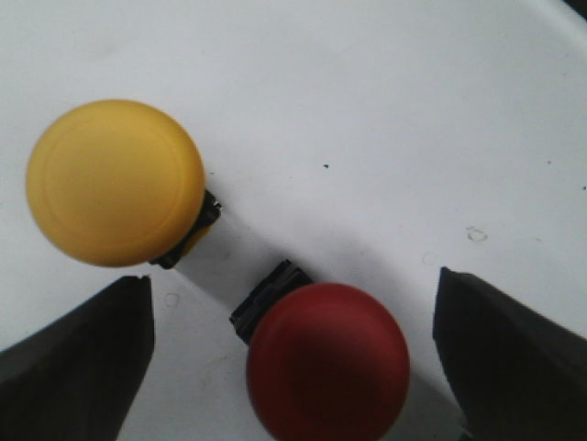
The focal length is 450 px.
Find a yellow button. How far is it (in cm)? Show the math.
Position in the image: (115, 175)
Edges: (115, 100), (115, 265)
Span in pixels = 265 - 100 = 165 px
Actual span ≈ 3.8 cm
Depth = focal length × actual span / span in pixels = 450 × 3.8 / 165 = 10.4 cm
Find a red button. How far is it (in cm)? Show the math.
Position in the image: (328, 362)
Edges: (248, 362), (408, 362)
Span in pixels = 408 - 248 = 160 px
Actual span ≈ 3.8 cm
Depth = focal length × actual span / span in pixels = 450 × 3.8 / 160 = 10.7 cm
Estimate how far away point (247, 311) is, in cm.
15.3
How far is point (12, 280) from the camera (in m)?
0.167
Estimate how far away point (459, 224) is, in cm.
19.3
